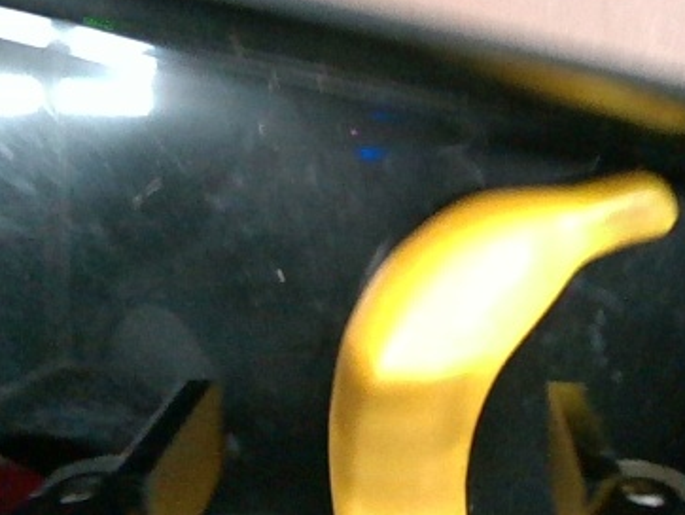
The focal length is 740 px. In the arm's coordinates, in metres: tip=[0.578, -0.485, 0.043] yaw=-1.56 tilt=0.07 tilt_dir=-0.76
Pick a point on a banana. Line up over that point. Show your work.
Banana: pixel (466, 286)
Going straight down, the gripper lands at: (382, 438)
Gap right in the picture ≈ 0.020 m
Gap up in the picture ≈ 0.034 m
Picture right, in the arm's axes = (cos(yaw), sin(yaw)) = (cos(-1.56), sin(-1.56)) = (0.011, -1.000)
Picture up, in the arm's axes = (-sin(yaw), cos(yaw)) = (1.000, 0.011)
Move = gap right × picture right + gap up × picture up = 0.020 × (0.011, -1.000) + 0.034 × (1.000, 0.011) = (0.034, -0.020) m
New position = tip + move = (0.578, -0.485) + (0.034, -0.020) = (0.612, -0.505) m
Distance to move = √(0.034² + (-0.020)²) = 0.039 m
Lined up before the move (within 0.02 m)? 0.039 ≥ 0.02, so no
